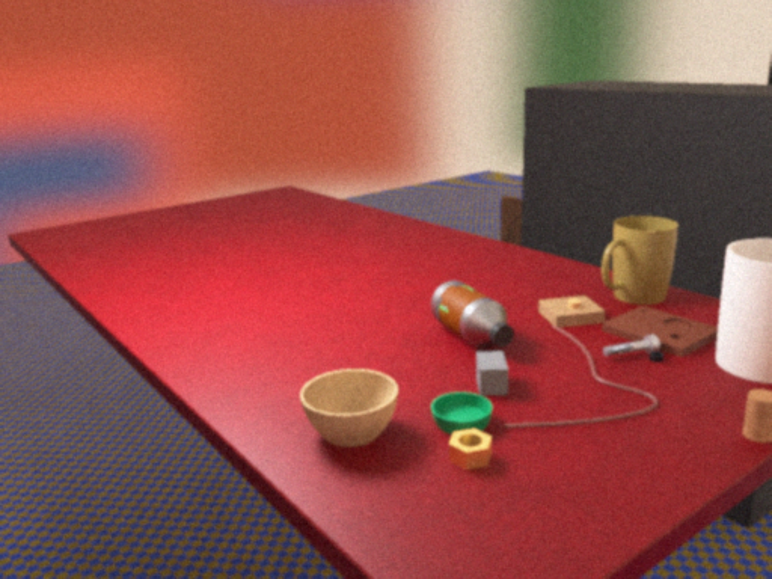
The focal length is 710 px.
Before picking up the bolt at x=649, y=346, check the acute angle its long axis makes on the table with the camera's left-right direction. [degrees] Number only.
15
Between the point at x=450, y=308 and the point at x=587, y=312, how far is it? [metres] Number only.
0.206
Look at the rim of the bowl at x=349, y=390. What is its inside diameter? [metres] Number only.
0.099
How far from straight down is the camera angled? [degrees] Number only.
70
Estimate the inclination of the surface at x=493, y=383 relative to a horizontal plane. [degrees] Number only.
90
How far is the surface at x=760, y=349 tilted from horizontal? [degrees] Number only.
88
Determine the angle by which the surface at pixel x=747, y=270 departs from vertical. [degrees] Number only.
0
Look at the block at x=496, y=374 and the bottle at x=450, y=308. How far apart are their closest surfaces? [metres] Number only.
0.041
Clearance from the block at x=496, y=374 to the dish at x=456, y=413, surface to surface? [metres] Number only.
0.032
